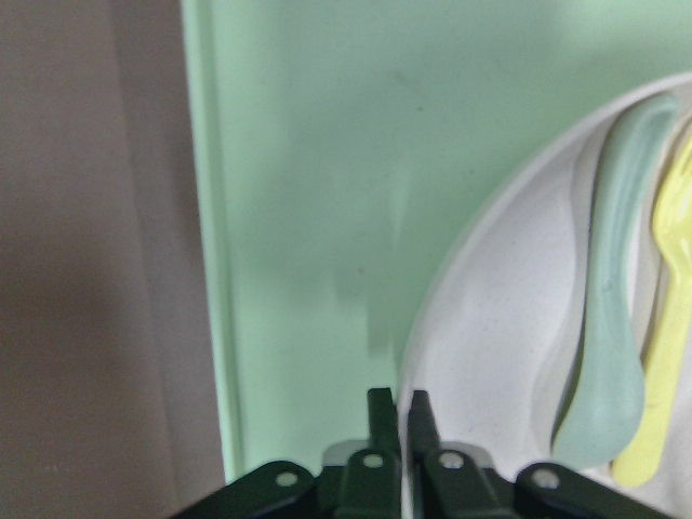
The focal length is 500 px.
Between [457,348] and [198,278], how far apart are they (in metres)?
0.09

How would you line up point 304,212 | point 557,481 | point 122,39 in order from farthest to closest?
point 304,212 > point 122,39 > point 557,481

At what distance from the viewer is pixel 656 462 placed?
0.21 m

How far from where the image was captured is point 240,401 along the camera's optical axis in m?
0.17

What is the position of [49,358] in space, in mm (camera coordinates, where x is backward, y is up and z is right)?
(-147, -28, -88)

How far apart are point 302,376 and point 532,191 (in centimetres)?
9.8

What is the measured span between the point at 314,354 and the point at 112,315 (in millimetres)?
64

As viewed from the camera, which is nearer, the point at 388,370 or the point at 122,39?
the point at 122,39

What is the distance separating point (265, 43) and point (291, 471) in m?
0.11

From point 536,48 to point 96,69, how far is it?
0.416 ft

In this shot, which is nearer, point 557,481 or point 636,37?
point 557,481

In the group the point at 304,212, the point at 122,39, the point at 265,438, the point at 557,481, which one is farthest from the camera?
the point at 265,438

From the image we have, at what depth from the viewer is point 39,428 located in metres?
0.15

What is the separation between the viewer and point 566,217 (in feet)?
0.56

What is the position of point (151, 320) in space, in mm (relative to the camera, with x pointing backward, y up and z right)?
(-152, -18, -60)

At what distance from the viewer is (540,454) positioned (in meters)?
0.20

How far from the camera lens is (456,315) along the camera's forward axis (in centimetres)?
17.0

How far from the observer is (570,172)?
167 millimetres

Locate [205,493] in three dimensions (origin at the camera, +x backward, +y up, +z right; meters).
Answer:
(-0.178, -0.082, -0.051)

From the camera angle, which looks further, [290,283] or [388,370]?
[388,370]

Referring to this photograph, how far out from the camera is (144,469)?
16.8 centimetres

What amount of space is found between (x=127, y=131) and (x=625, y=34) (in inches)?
6.09

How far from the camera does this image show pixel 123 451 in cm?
16.4
